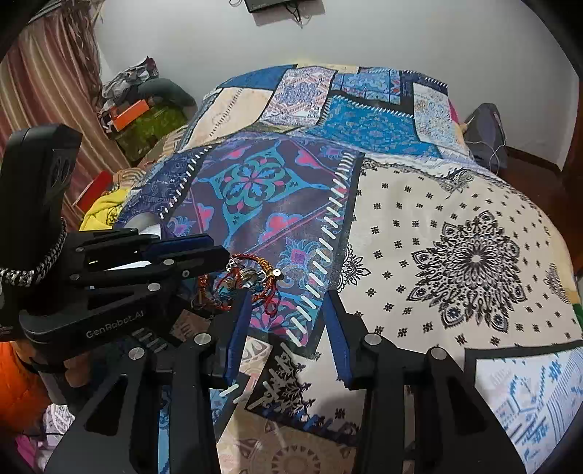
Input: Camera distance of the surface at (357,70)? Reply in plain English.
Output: About 52.1 centimetres.
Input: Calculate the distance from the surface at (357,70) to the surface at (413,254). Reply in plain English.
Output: I'd say 66.1 centimetres.
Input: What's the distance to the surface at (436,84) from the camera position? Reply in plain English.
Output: It's roughly 41.4 centimetres from the lens.
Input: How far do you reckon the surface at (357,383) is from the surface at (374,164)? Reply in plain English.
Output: Just about 20.8 centimetres.
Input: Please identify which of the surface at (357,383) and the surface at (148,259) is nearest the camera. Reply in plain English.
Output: Closer: the surface at (357,383)
